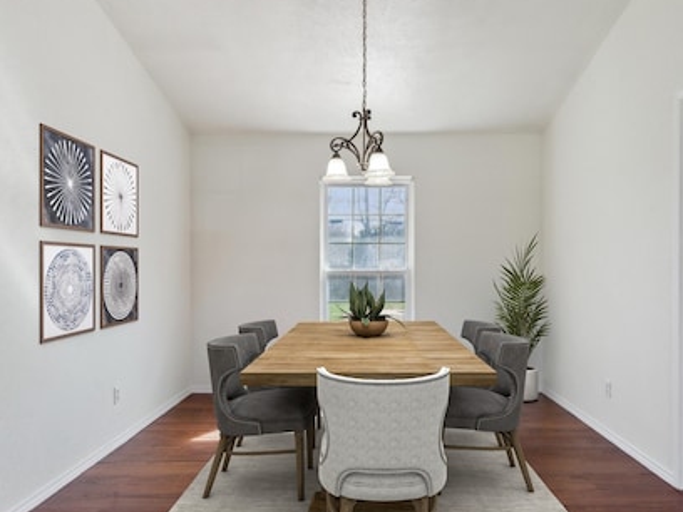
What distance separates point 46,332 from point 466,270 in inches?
140

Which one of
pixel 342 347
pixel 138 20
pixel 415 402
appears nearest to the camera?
pixel 415 402

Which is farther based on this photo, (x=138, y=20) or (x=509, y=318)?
(x=509, y=318)

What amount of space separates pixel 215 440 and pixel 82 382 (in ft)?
3.22

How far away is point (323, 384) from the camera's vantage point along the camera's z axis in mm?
1802

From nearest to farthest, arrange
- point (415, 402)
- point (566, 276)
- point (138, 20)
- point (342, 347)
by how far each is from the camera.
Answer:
point (415, 402) < point (342, 347) < point (138, 20) < point (566, 276)

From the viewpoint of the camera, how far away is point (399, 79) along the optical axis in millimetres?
4043

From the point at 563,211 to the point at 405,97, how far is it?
1.73m

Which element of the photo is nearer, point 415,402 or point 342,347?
point 415,402

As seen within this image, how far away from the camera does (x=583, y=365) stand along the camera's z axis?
3.87 m

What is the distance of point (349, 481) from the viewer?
5.95 ft

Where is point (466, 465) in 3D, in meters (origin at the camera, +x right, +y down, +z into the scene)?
(0.79, 1.31, 2.99)

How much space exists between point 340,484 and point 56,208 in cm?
222

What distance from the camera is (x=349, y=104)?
173 inches

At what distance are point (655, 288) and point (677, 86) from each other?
3.84 ft

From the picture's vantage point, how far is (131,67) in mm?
3777

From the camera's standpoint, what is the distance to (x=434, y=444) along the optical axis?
1796mm

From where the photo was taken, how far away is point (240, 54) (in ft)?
12.5

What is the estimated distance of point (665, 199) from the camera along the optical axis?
2.76 m

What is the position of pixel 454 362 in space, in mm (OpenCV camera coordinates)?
(505, 472, 2130)

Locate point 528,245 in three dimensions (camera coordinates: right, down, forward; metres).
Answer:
(1.88, -0.11, 4.81)

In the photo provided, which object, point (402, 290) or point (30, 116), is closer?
point (30, 116)

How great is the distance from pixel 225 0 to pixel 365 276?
270 centimetres
